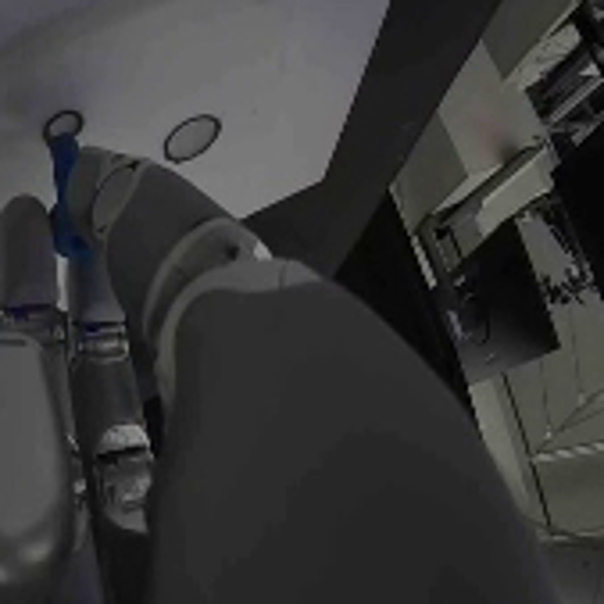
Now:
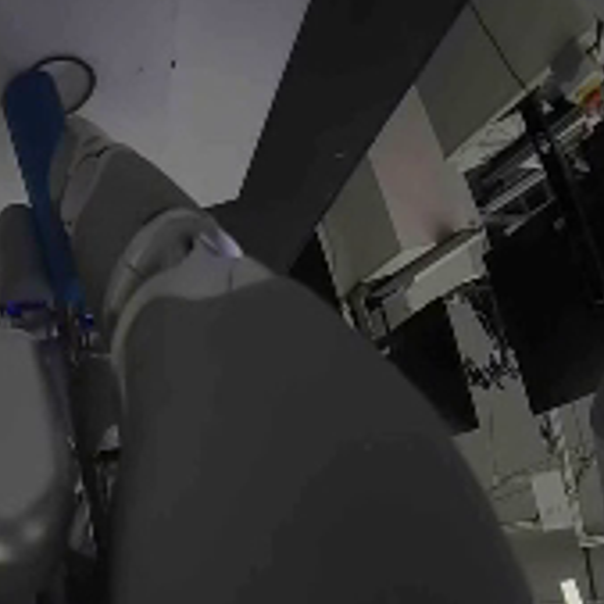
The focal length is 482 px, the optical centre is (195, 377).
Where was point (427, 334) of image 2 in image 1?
[502, 254]
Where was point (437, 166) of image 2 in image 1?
[498, 89]
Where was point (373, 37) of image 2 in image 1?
[433, 36]
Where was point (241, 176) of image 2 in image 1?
[325, 165]
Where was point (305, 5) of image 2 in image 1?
[378, 30]
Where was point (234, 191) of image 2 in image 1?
[319, 176]
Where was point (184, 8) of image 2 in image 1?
[285, 58]
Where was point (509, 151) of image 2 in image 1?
[567, 63]
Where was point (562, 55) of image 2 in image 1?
out of view
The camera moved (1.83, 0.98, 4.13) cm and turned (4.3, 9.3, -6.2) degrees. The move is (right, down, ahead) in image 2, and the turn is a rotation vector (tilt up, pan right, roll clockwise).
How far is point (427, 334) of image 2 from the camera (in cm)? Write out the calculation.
Match in image 1: (502, 254)
Lens distortion: too large to triangulate
Estimated depth ≈ 151.1 cm
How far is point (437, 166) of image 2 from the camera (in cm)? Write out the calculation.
Match in image 1: (498, 89)
Lens distortion: too large to triangulate
Estimated depth ≈ 140.5 cm
